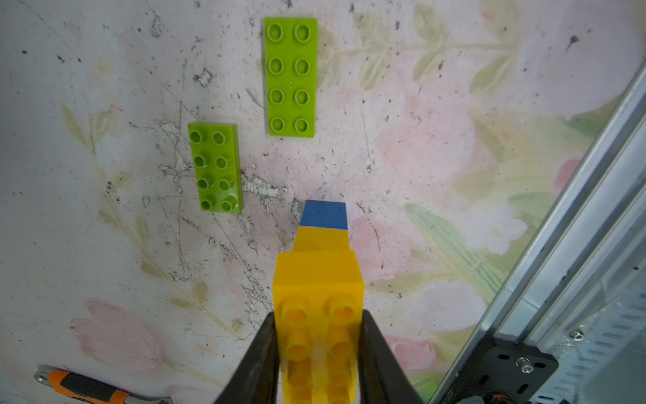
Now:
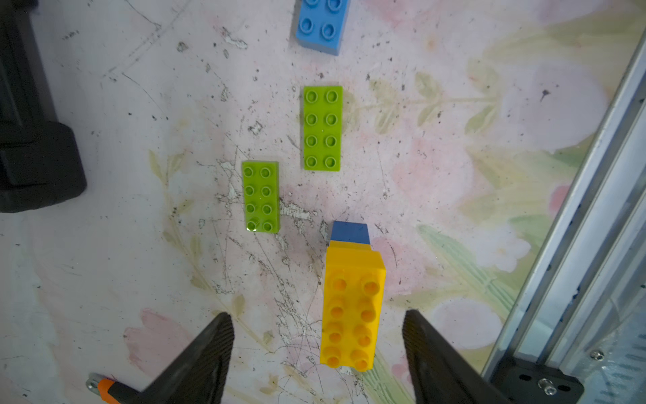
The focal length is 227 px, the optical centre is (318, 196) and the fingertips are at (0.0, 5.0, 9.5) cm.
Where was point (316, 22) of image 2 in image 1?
out of view
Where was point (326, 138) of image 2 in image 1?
[295, 93]
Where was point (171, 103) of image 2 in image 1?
[82, 38]
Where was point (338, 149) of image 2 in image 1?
[311, 109]
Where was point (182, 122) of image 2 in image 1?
[101, 67]
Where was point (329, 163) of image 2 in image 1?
[301, 127]
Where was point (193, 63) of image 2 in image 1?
out of view
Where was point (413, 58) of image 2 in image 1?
out of view
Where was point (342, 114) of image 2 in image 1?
[317, 61]
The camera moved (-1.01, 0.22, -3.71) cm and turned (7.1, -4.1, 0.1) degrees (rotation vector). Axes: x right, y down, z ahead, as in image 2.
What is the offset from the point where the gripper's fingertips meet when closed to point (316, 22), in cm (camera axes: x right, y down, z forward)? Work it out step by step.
Match in image 1: out of view, so can't triangulate
Depth ≈ 16.0 cm
Right of the camera ≈ -0.2 cm
Down from the camera ≈ -11.5 cm
From the fingertips = (right, down, depth) − fingertips = (-0.2, -11.5, 16.0) − (0.0, 5.0, 9.5) = (-0.2, -16.5, 6.5) cm
Is that point where the fingertips would close? no
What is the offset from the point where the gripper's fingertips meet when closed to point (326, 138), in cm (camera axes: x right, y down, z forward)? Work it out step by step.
Match in image 1: (295, 93)
Lens distortion: small
With the camera's turn undone = (295, 93) rotated by (-7.1, 4.1, -0.1) degrees = (312, 126)
Disparity in x = 312 − 326 = -14 px
Pixels from centre = 312 − 318 = -6 px
Depth = (focal length × move right − pixels from centre × move ahead) ÷ disparity = (227 × (-1.01) − (-6) × (-3.71)) ÷ (-14) = (-229.27 − 22.26) ÷ (-14) = -251.53 ÷ (-14) = 18.0 cm
Right of the camera ≈ 0.6 cm
Down from the camera ≈ -4.3 cm
From the fingertips = (right, down, depth) − fingertips = (0.6, -4.3, 18.0) − (0.0, 5.0, 9.5) = (0.6, -9.3, 8.5) cm
Is that point where the fingertips would close? no
